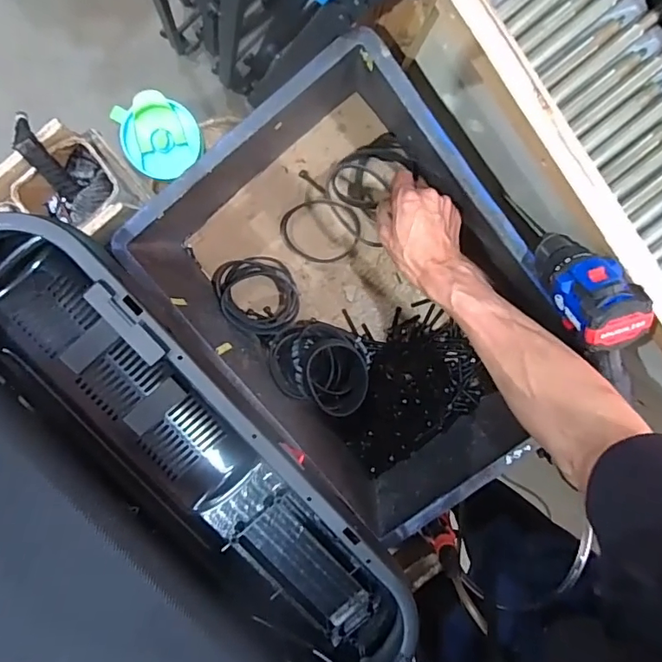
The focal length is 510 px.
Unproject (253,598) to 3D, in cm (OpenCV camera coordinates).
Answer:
(-6.7, 23.3, 44.1)

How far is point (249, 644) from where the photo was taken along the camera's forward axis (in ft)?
1.468

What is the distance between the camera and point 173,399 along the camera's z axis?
43.2 centimetres

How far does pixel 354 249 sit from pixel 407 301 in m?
0.103

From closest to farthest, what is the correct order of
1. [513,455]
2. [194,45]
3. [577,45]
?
[513,455]
[577,45]
[194,45]

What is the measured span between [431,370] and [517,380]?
0.275 metres

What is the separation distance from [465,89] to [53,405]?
50.6 cm

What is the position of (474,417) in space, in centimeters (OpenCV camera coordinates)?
(19.7, 11.9, 69.9)

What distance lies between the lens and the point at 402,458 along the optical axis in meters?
0.719

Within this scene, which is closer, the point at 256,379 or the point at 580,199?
the point at 580,199

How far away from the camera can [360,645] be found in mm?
451

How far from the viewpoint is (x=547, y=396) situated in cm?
42.4

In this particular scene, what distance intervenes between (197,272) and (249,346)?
12.1cm

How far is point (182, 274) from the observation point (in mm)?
632

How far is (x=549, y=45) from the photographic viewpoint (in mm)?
899

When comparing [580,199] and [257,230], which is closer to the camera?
[580,199]

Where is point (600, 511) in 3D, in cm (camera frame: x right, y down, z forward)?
(16.7, 11.2, 31.5)

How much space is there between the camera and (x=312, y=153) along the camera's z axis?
67.0 centimetres

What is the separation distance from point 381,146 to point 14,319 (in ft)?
1.493

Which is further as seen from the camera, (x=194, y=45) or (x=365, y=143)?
(x=194, y=45)

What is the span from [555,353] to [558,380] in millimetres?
24

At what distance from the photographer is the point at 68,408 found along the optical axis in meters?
0.415

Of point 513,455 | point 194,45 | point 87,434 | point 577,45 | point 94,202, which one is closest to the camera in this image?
point 87,434
